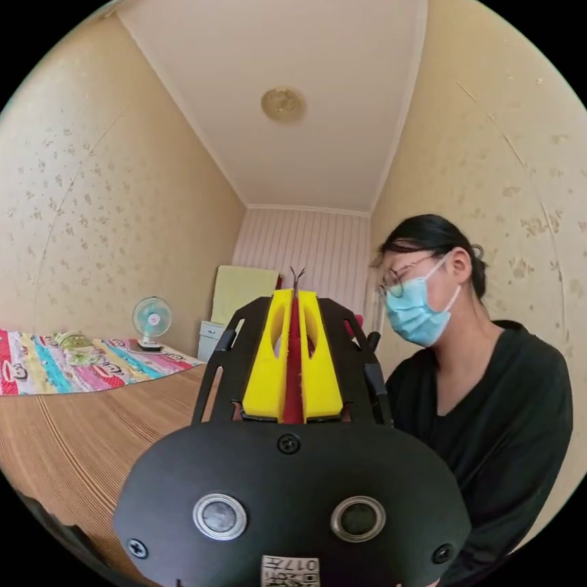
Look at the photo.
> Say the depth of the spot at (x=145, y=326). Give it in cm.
245.8 cm
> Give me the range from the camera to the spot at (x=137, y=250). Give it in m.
2.706 m
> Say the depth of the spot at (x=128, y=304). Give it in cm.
259.9 cm
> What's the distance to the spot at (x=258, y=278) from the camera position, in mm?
4728 mm
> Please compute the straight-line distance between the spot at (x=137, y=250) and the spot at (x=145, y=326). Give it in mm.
1354 mm
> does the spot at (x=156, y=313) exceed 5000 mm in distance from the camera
no
